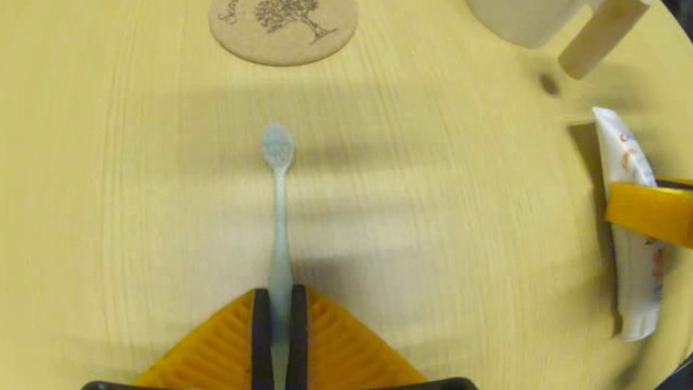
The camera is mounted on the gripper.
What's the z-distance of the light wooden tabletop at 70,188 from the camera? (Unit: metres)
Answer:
Roughly 0.146 m
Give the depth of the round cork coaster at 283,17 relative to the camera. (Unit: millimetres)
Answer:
Roughly 183 mm
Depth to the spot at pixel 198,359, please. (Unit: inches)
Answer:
Roughly 3.4 in
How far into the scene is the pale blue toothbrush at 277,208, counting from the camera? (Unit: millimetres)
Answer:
Roughly 163 mm
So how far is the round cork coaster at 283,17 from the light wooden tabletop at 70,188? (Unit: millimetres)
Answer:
Roughly 167 mm
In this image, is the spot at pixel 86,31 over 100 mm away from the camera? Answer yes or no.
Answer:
Yes
